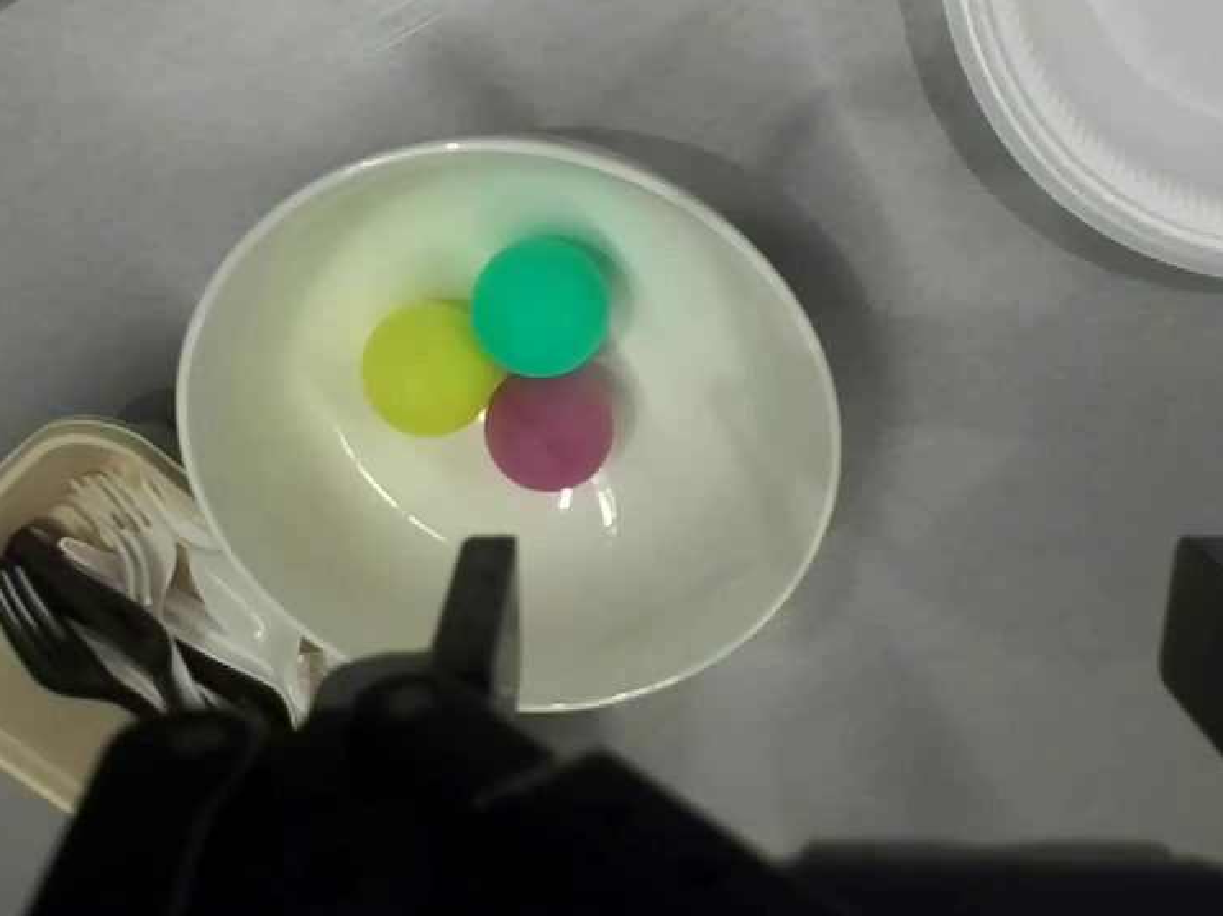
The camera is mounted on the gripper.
Question: What's the grasp width for the green ball located at (537, 309) in cm?
Answer: 3.9 cm, roughly.

Question: Jaw opening for the yellow ball located at (427, 366) in cm?
Answer: Something like 3.6 cm.

Question: Camera-to-purple ball located at (552, 412) range in cm?
Answer: 35.8 cm or so.

Question: Work out how far the green ball located at (537, 309) is from the camera's viewpoint. Report lengths in cm.
Answer: 33.9 cm.

Question: What is the depth value of the white bowl located at (668, 547) in cm?
Answer: Depth: 37.7 cm.

